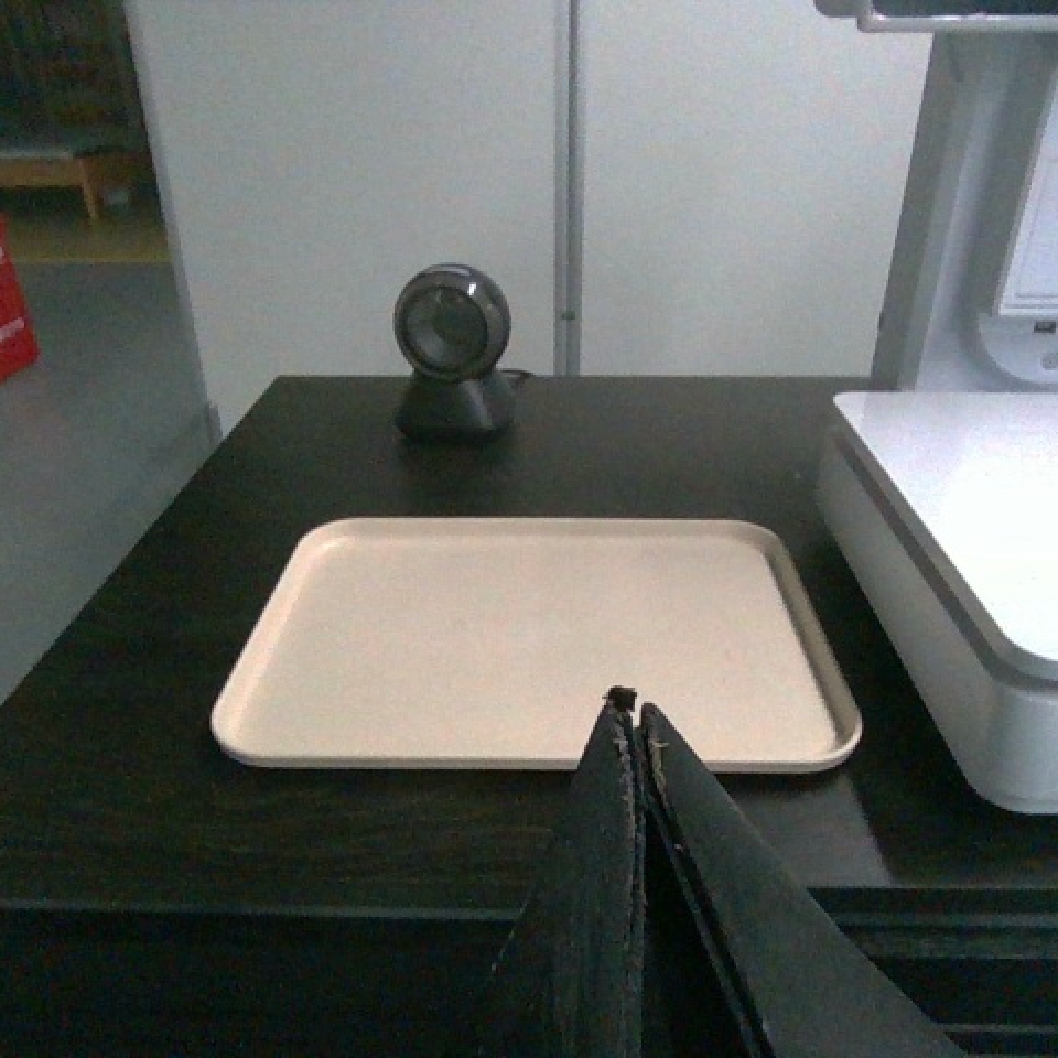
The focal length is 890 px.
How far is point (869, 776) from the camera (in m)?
0.39
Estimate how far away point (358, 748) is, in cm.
41.2
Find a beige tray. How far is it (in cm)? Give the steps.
Position in the image: (417, 640)
Edge pixels: (250, 641), (828, 646)
Apparent span = sqrt((828 - 250)^2 + (646 - 641)^2) = 578 px
Actual span: about 30.4 cm
Distance from the camera = focal length * actual span / apparent span = 890 * 30.4 / 578 = 46.8 cm
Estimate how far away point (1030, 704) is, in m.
0.33
